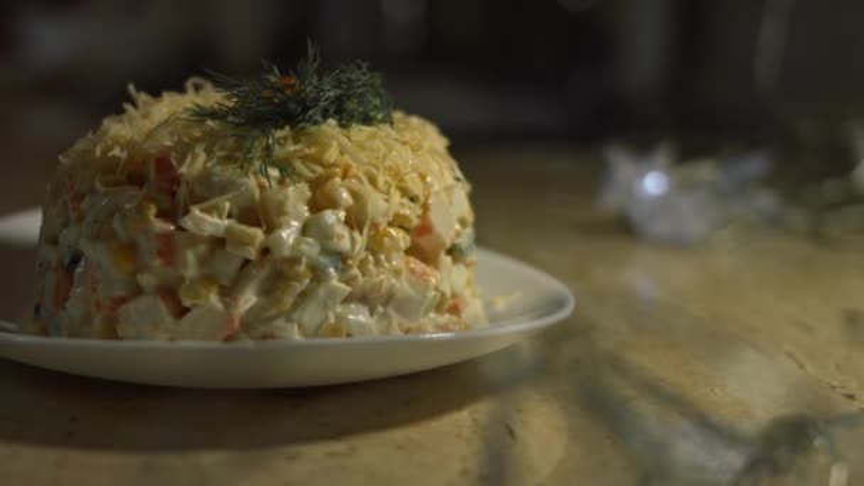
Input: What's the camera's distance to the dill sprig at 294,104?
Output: It's 45.9 centimetres away.
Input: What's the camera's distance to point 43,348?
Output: It's 41.0 centimetres away.
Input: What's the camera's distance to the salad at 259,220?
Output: It's 43.8 centimetres away.
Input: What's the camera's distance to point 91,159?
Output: It's 45.6 centimetres away.
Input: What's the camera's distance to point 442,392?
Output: It's 46.1 centimetres away.
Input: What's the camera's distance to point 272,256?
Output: It's 43.3 centimetres away.
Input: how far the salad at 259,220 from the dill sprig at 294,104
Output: About 4.4 centimetres, straight-line.
